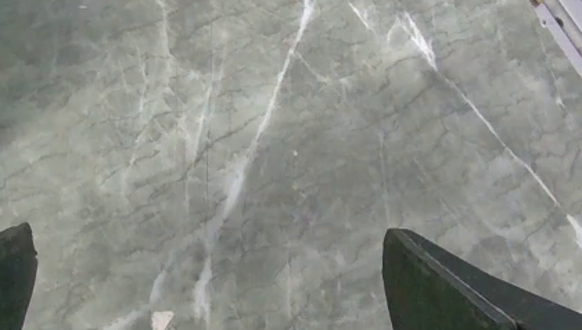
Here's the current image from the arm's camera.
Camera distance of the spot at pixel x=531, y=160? About 25 centimeters
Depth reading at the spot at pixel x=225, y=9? About 27 centimeters
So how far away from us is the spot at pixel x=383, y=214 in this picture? About 23 centimeters
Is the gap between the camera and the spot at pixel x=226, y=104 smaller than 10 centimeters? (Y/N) N
